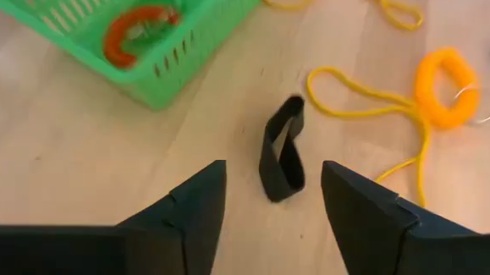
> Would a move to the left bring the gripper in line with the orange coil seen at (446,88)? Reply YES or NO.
NO.
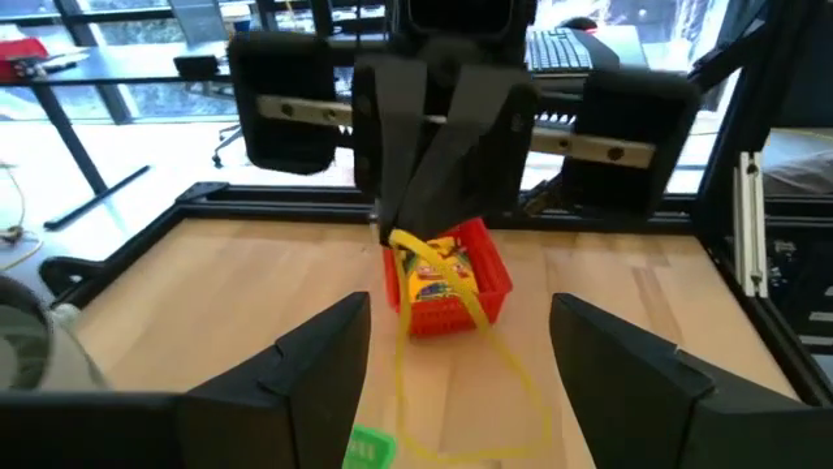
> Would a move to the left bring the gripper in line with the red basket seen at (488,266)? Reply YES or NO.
NO.
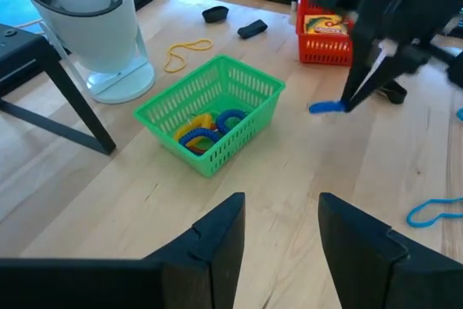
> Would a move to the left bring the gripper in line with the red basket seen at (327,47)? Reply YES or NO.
NO.
